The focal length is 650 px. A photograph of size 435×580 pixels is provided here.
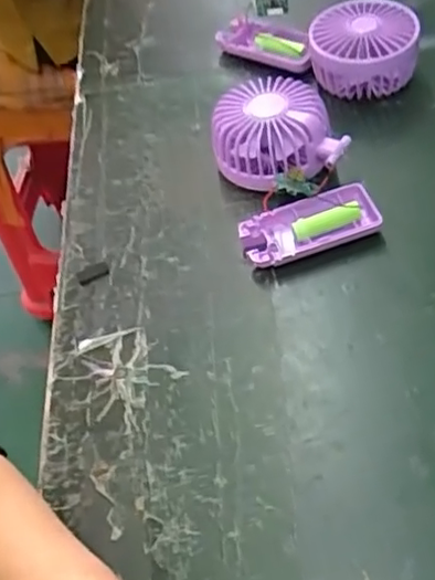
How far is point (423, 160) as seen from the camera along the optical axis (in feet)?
1.631

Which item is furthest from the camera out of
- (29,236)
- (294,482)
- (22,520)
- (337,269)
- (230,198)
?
(29,236)

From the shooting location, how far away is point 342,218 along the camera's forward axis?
457mm

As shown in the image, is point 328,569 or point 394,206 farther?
point 394,206

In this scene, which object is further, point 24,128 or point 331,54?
point 24,128

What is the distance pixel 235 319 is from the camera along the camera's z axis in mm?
436

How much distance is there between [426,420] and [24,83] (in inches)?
35.72

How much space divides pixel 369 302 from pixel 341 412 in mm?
84

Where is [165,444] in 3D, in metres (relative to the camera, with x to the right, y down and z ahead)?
(-0.030, 0.092, 0.384)

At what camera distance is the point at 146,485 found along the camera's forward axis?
1.208 feet

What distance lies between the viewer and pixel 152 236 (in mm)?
500

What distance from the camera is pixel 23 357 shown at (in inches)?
58.72

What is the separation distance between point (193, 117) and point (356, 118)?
13.6 cm

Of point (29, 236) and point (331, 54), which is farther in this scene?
point (29, 236)

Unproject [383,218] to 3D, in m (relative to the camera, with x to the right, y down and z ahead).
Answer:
(0.118, -0.049, 0.457)

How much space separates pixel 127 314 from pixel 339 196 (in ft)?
0.557

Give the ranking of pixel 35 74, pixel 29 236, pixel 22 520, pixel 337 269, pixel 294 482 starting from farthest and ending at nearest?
pixel 29 236 → pixel 35 74 → pixel 337 269 → pixel 294 482 → pixel 22 520

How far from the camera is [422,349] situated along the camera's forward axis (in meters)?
0.388

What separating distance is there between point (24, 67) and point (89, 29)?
41.2 cm

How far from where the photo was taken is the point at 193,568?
33.3cm

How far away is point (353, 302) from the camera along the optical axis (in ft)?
1.393

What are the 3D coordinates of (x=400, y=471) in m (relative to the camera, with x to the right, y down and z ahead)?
(0.101, 0.100, 0.341)

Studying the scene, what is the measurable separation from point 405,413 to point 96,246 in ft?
0.851
